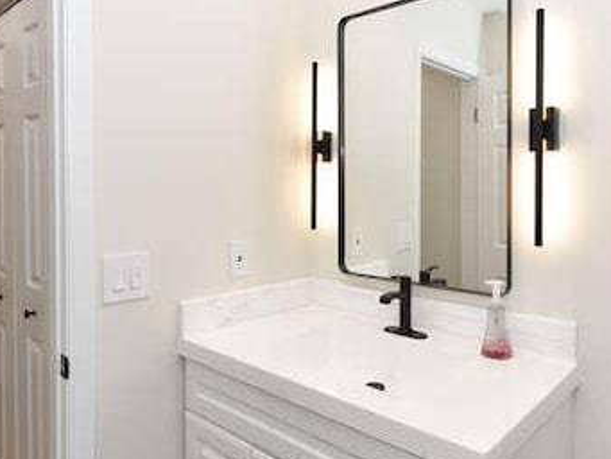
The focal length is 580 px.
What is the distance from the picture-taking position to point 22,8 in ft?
6.69

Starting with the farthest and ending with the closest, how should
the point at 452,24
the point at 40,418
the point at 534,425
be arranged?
the point at 40,418 → the point at 452,24 → the point at 534,425

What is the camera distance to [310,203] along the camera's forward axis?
2047 mm

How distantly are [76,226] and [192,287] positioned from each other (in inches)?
15.2

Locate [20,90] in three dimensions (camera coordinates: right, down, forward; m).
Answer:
(-0.97, -0.47, 2.05)

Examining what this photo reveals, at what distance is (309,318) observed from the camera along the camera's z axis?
190cm

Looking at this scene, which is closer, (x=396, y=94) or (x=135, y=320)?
(x=135, y=320)

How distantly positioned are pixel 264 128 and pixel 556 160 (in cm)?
89

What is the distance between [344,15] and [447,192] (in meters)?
0.70

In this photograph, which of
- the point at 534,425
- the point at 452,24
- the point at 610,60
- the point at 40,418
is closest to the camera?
the point at 534,425

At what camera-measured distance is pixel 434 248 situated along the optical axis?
1.71 m

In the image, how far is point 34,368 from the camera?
199 centimetres

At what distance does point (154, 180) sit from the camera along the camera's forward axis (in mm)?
1591

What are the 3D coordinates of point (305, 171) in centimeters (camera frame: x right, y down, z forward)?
(0, -20, 204)

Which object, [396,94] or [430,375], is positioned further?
[396,94]

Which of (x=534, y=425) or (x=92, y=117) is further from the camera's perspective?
(x=92, y=117)

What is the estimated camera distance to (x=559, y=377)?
1315mm

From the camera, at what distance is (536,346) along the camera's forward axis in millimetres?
1459

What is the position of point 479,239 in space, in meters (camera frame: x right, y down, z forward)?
(0.48, 0.03, 1.59)

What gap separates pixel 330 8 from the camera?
1.99 meters

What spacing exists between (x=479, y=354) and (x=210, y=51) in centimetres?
114

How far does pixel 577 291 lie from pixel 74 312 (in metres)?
1.24

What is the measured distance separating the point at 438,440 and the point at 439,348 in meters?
0.60
